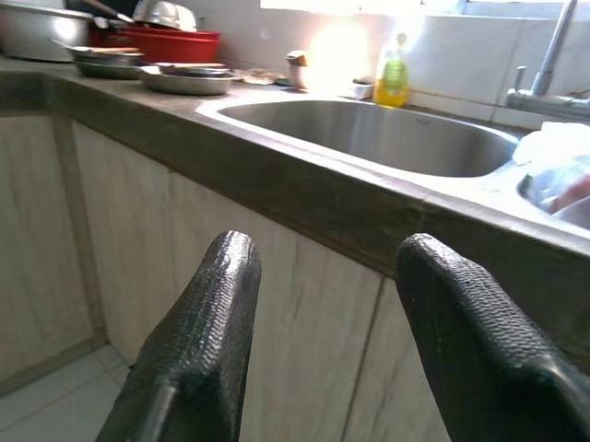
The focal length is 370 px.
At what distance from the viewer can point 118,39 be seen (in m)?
1.033

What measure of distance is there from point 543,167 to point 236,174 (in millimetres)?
353

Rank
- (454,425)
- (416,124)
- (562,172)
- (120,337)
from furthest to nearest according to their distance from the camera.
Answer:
(120,337) → (416,124) → (562,172) → (454,425)

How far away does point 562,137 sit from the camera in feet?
1.336

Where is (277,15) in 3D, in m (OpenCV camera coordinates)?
(-0.045, -0.550, 1.022)

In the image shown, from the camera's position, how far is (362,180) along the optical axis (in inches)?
13.10

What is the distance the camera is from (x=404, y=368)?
1.263ft

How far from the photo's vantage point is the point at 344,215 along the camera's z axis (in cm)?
35.8

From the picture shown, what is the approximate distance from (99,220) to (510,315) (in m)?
0.946

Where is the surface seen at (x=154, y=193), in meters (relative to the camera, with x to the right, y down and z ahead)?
(-0.240, -0.038, 0.641)

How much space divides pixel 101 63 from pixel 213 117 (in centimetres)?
43.4

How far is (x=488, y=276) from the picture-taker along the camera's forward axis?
7.3cm

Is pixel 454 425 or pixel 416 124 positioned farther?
pixel 416 124

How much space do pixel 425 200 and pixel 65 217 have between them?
901 millimetres

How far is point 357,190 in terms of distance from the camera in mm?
338

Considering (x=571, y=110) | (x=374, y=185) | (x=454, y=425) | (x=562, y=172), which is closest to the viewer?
(x=454, y=425)

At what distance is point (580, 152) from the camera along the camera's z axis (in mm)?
387

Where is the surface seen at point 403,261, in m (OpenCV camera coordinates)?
(0.029, 0.012, 0.099)

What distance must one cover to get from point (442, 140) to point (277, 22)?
58.1cm

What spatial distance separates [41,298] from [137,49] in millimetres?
697

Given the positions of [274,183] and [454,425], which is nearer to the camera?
[454,425]

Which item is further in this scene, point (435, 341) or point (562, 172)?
point (562, 172)

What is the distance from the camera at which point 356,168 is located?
362mm
